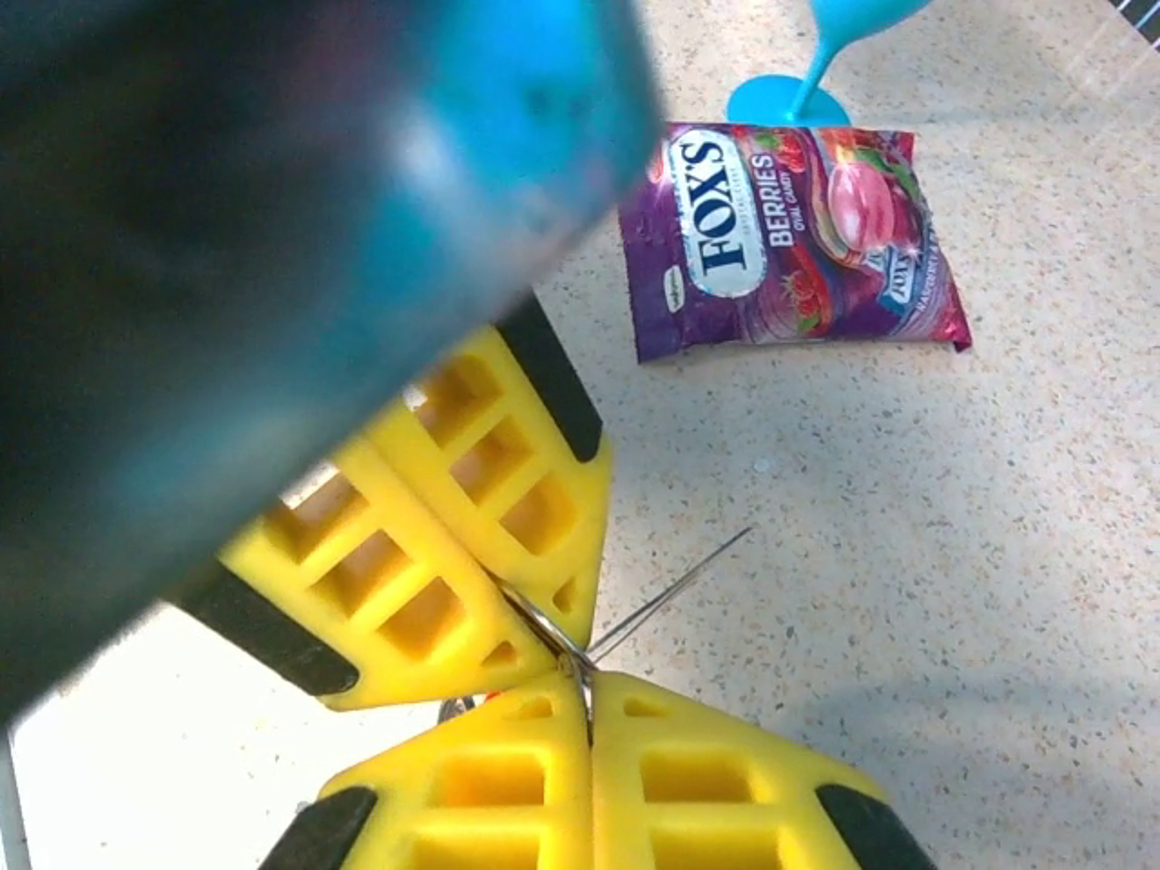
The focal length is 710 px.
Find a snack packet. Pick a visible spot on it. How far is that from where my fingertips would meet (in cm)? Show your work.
Where the fingertips would meet: pixel (593, 705), depth ≈ 9.3 cm
Snack packet: pixel (767, 234), depth ≈ 32.6 cm
Ahead = object depth - fingertip depth = 32.6 - 9.3 = 23.3 cm
Right of the fingertips ≈ 8.4 cm
Down from the fingertips ≈ -13.0 cm
Total distance = √(ahead² + right² + down²) = √(23.3² + 8.4² + (-13.0)²) = 28.0 cm
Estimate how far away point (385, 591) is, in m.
0.086
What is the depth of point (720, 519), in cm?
30.3
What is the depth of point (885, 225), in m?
0.339
